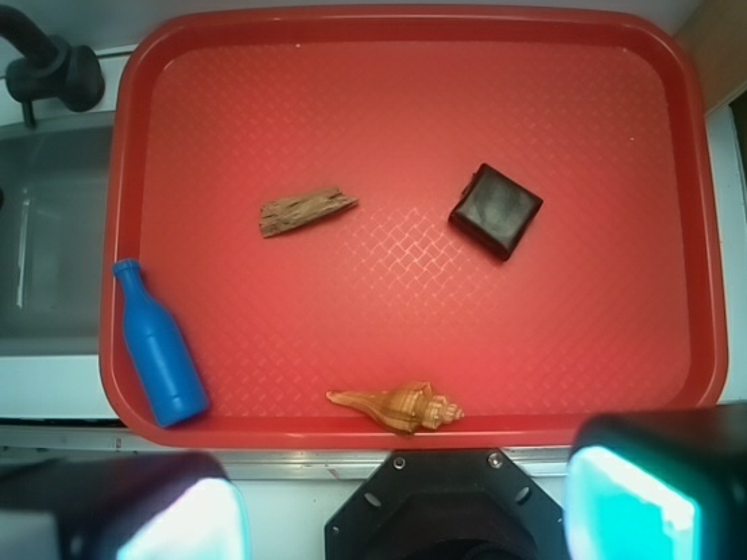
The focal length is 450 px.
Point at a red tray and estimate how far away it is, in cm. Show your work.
Pixel: (403, 76)
Opposite edges: (105, 228), (716, 228)
Span in the image = 716 − 105 = 611 px
Physical span ≈ 43.2 cm
Distance from the camera = focal length × physical span ÷ span in the image = 450 × 43.2 ÷ 611 = 31.8 cm
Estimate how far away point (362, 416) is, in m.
0.301
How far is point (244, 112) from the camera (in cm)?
32.1
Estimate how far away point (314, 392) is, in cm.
30.3
